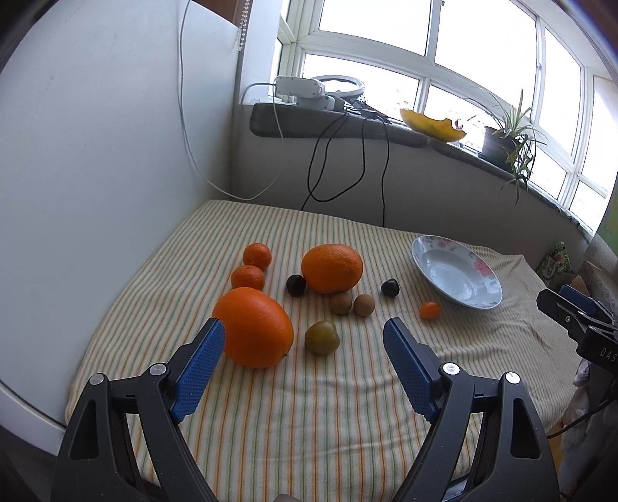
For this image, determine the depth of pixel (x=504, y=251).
Around 61.3 centimetres.
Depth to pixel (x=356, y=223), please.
I'd say 44.8 centimetres.
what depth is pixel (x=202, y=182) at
42.8 centimetres from the camera.
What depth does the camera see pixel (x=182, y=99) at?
Somewhere near 27.0 centimetres.
